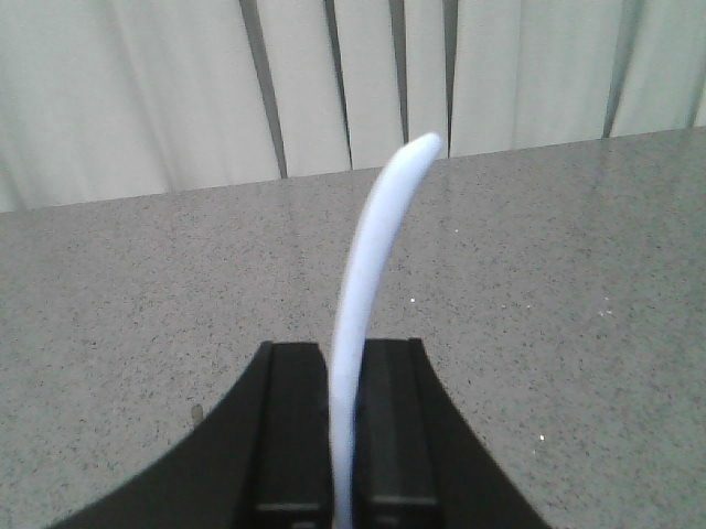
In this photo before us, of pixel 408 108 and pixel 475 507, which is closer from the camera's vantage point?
pixel 475 507

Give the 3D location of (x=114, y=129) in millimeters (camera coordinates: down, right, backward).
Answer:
(-151, -300, -731)

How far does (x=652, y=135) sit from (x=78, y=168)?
80.5 cm

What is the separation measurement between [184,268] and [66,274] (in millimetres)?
140

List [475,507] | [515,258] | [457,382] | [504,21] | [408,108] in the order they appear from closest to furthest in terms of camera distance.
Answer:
[475,507] → [457,382] → [515,258] → [504,21] → [408,108]

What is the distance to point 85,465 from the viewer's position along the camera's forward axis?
42.8 centimetres

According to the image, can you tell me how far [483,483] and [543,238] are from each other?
1.886ft

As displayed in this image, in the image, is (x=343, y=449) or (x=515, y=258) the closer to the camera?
(x=343, y=449)

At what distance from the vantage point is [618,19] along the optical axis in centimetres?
69.6

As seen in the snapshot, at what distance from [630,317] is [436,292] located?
0.175m

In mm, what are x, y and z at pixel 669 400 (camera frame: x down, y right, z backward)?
(122, 255, -425)

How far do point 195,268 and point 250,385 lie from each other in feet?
1.819

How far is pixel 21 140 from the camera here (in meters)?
0.734

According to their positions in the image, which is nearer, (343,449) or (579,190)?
(343,449)

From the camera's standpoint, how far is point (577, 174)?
2.343 ft

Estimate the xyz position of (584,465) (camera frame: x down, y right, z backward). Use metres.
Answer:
(0.158, 0.173, -0.389)

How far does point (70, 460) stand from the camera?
1.422ft

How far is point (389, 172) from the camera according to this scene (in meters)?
0.096

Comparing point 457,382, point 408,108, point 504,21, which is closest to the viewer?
point 457,382

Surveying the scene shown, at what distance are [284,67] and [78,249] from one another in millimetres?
342

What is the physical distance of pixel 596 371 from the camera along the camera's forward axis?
1.489 feet

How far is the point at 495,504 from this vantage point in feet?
0.228

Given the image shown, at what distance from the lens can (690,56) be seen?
73.9 cm
